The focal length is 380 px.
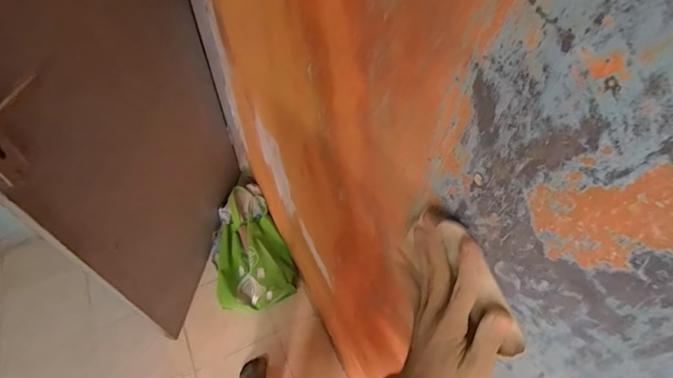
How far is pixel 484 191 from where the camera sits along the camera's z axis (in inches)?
10.26

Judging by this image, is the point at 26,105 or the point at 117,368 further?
the point at 117,368

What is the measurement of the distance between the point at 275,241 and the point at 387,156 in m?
1.275

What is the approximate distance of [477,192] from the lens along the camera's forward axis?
26.9 centimetres

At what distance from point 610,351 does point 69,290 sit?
1.681 meters

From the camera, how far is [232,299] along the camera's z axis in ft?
4.861

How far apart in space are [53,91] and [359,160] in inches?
32.48

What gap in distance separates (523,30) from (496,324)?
0.685 feet

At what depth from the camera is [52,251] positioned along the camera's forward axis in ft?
4.519

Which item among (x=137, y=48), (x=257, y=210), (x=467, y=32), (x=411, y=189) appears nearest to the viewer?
(x=467, y=32)

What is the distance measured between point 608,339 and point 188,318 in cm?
146.1

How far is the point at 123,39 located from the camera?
102.4 centimetres

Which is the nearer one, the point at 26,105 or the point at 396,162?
the point at 396,162

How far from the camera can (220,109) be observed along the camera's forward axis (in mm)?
1634

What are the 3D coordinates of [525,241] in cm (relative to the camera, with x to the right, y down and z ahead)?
(12.0, 3.3, 23.9)

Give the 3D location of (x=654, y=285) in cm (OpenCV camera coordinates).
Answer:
(14.5, 4.4, 17.2)

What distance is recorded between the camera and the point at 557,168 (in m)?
0.198

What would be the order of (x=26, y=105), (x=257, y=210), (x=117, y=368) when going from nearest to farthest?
(x=26, y=105)
(x=117, y=368)
(x=257, y=210)

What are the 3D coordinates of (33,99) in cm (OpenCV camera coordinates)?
(-69.0, -20.4, 85.9)

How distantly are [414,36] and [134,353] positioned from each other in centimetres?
151.0

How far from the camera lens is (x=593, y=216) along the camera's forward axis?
189mm

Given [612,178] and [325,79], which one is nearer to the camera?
[612,178]

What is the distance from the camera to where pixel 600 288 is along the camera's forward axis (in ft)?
0.654
